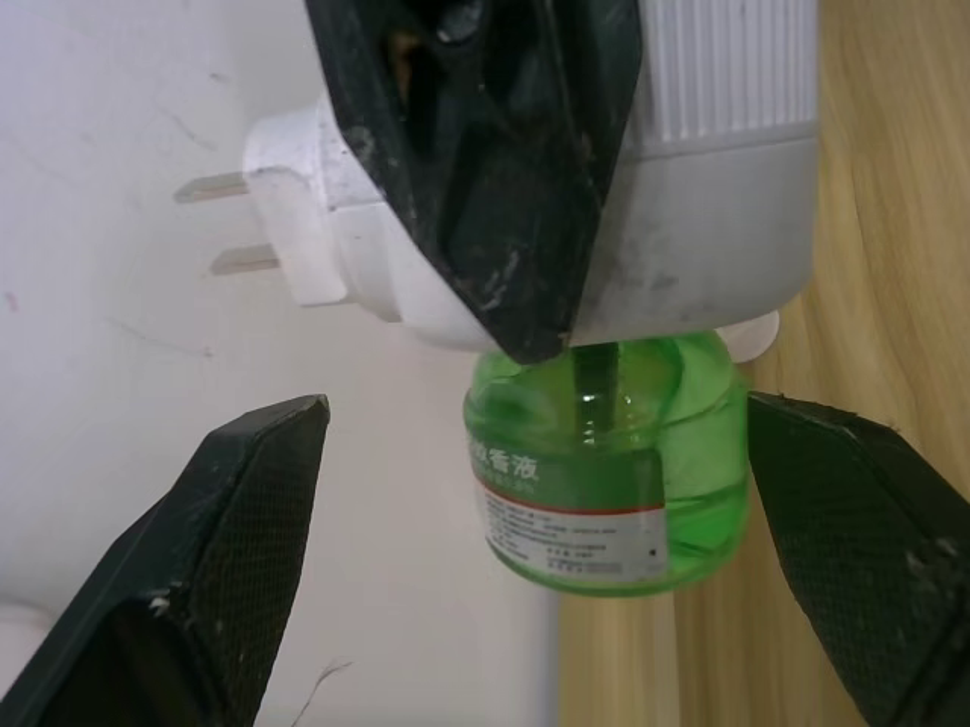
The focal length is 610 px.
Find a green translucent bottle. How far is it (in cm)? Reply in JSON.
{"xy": [608, 447], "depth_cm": 8.2}
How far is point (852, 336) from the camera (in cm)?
19.6
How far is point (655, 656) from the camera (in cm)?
21.5
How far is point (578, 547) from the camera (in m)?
0.087
